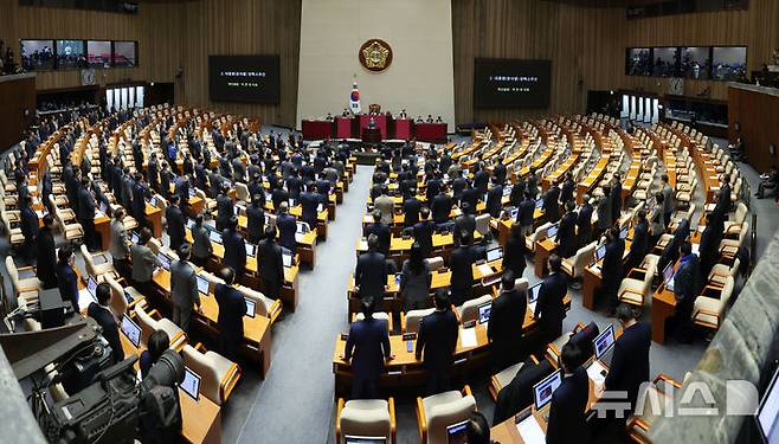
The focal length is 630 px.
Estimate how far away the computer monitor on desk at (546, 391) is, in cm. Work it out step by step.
Endpoints: (560, 370), (537, 409)
Actual size ≈ 39.1 cm
Apparent size = sqrt((560 - 537)^2 + (409 - 370)^2) = 45 px
Distance from the camera = focal length * actual size / apparent size = 630 * 39.1 / 45 = 547.4 cm
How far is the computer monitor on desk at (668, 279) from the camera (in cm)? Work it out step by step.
Endpoints: (669, 265), (668, 290)
Actual size ≈ 34.3 cm
Apparent size = sqrt((669 - 668)^2 + (290 - 265)^2) = 25 px
Distance from the camera = focal length * actual size / apparent size = 630 * 34.3 / 25 = 864.4 cm
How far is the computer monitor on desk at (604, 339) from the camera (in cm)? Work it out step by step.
Endpoints: (612, 324), (597, 358)
Actual size ≈ 37.5 cm
Apparent size = sqrt((612 - 597)^2 + (358 - 324)^2) = 37 px
Distance from the camera = focal length * actual size / apparent size = 630 * 37.5 / 37 = 638.5 cm
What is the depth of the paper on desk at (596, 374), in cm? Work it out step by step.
Endpoints: (587, 367), (604, 383)
Actual size ≈ 22.2 cm
Apparent size = sqrt((604 - 587)^2 + (383 - 367)^2) = 23 px
Distance from the camera = focal length * actual size / apparent size = 630 * 22.2 / 23 = 608.1 cm
